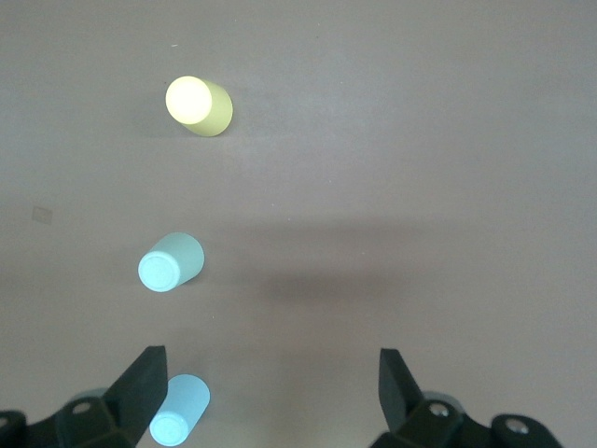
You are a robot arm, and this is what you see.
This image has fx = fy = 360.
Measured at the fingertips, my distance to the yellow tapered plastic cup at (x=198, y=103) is 36 cm.
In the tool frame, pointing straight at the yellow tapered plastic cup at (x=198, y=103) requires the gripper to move up.
